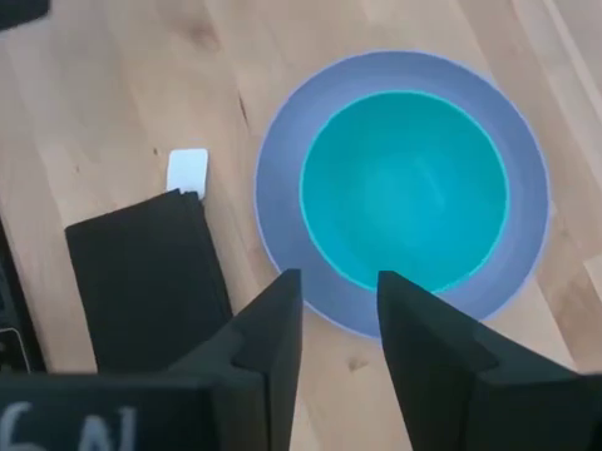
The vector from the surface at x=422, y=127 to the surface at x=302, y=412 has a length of 0.26 metres.
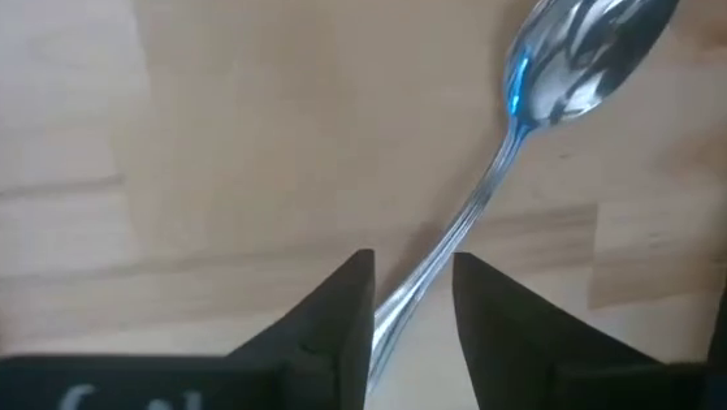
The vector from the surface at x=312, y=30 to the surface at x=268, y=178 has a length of 0.05 metres.
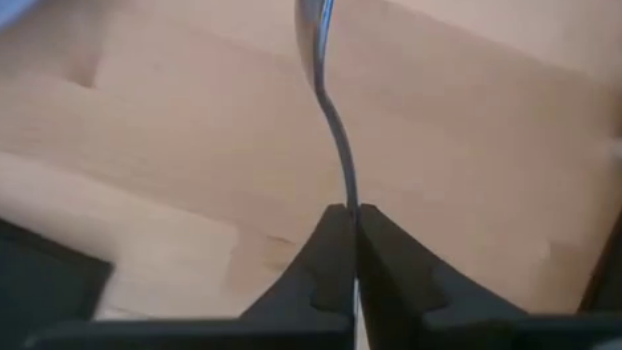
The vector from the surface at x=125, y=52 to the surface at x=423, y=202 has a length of 0.19 metres.
